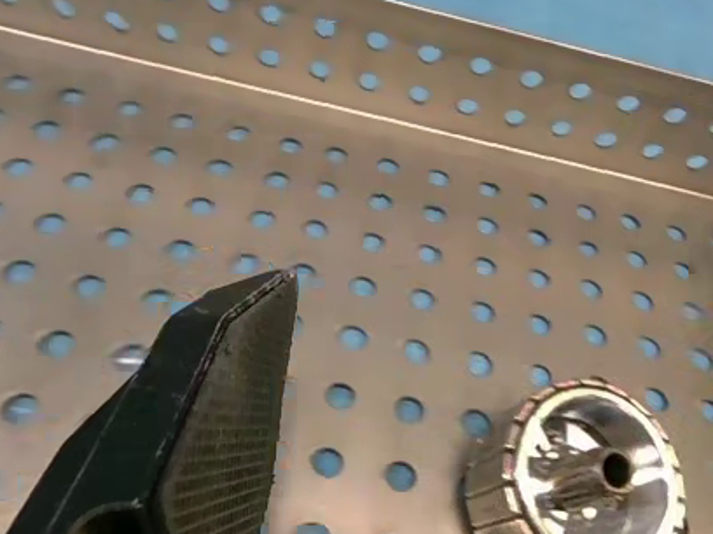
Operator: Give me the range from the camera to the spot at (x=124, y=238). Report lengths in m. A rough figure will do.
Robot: About 0.17 metres.
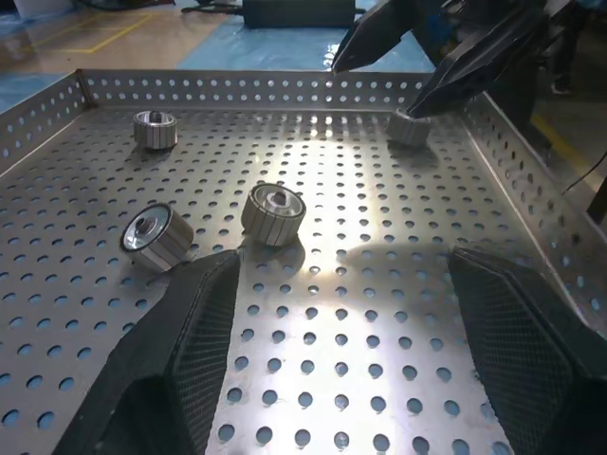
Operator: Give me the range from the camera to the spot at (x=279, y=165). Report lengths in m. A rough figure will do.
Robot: About 0.30 metres.
